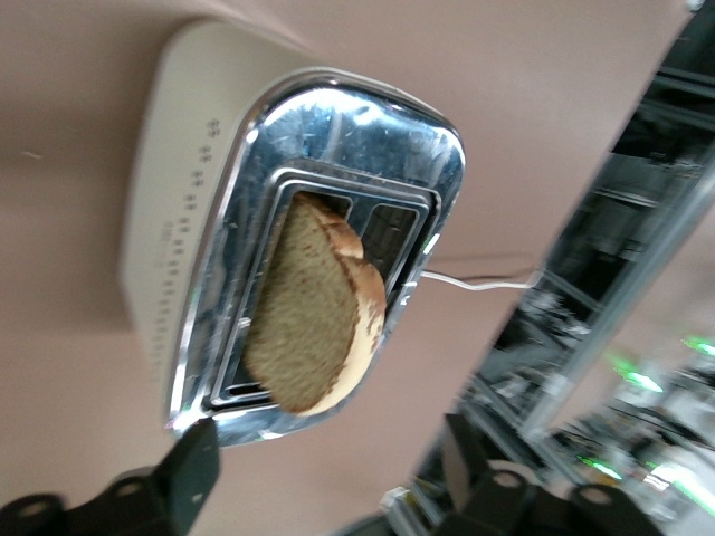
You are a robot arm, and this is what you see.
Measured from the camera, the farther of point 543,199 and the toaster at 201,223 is point 543,199.
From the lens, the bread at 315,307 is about 21.2 cm away.
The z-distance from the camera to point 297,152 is 19.1 cm.
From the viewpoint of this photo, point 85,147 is 30.5 cm away.
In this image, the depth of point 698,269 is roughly 137.3 cm.
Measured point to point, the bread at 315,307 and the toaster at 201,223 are 6.7 cm apart.
